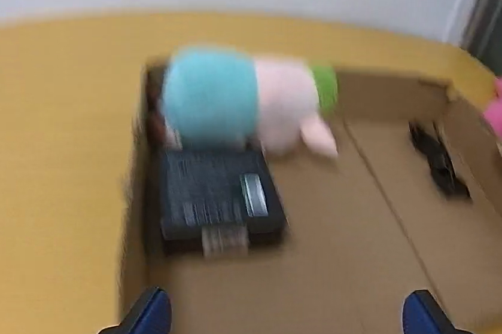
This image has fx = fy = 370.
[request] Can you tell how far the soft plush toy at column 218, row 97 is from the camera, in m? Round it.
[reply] 0.33 m
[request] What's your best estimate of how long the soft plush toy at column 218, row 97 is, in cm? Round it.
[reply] 18 cm
